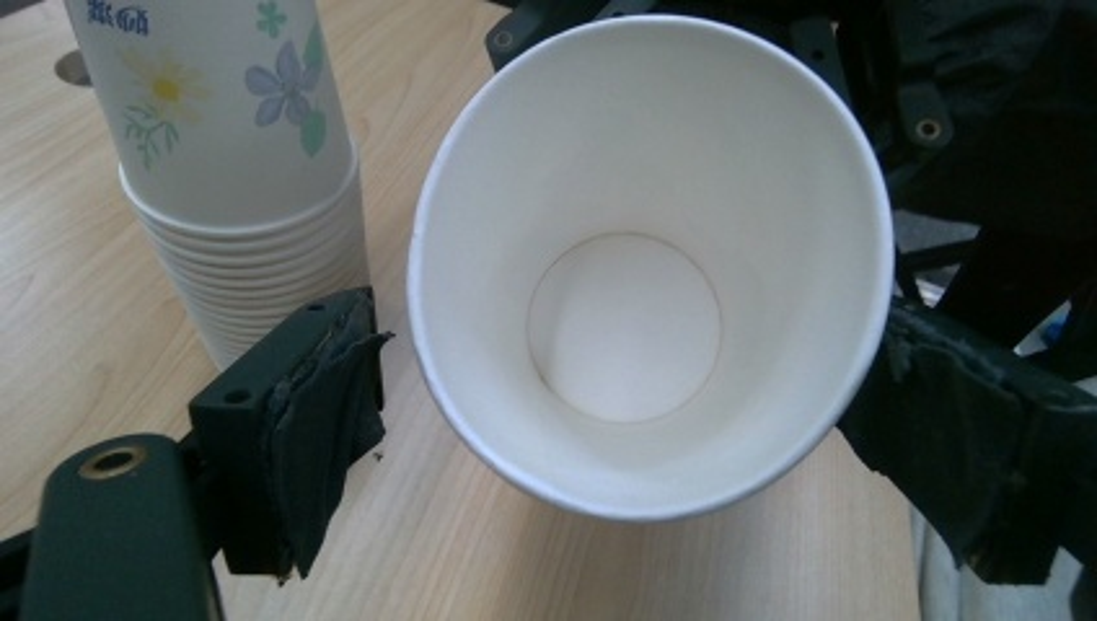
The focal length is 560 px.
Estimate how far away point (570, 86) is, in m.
0.09
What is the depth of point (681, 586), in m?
0.22
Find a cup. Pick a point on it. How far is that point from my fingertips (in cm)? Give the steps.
Where the fingertips would meet: pixel (598, 321), depth ≈ 11.2 cm
Cup: pixel (650, 270), depth ≈ 11.4 cm
Ahead = object depth - fingertip depth = 11.4 - 11.2 = 0.2 cm
Right of the fingertips ≈ 1.1 cm
Down from the fingertips ≈ -1.0 cm
Distance = √(ahead² + right² + down²) = √(0.2² + 1.1² + (-1.0)²) = 1.5 cm
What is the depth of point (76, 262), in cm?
26.2
